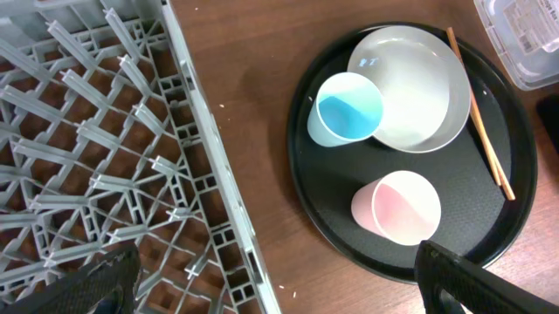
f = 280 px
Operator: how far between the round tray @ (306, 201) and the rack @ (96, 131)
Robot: 24.1 cm
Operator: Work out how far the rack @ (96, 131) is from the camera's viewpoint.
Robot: 28.2 cm
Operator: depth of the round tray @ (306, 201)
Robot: 35.1 cm
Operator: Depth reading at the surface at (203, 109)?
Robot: 26.8 cm
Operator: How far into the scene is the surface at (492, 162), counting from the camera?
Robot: 40.7 cm
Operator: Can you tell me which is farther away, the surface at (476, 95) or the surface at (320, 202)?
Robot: the surface at (476, 95)
